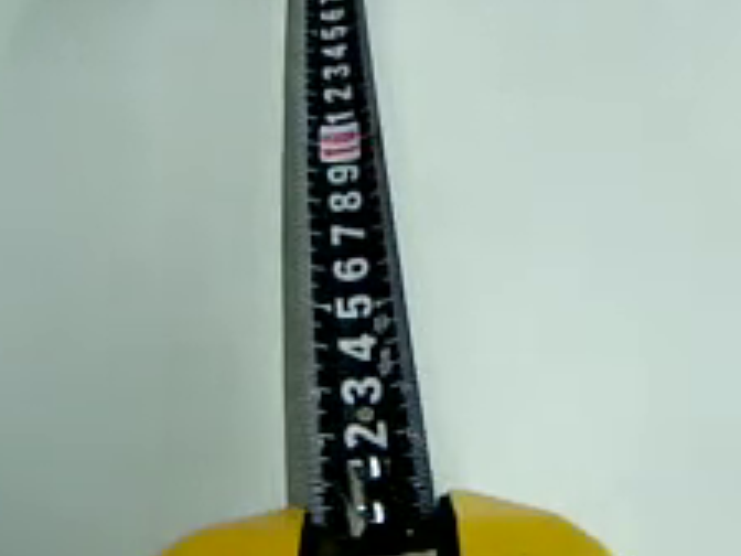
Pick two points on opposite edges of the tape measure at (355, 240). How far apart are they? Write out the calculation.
True size: about 2.6 cm
Edges: (288, 250), (396, 235)
Size in pixels = sqrt((396 - 288)^2 + (250 - 235)^2) = 109 px
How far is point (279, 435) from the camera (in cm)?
14.4
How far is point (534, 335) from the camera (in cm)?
16.2
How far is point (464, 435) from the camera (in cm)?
14.5
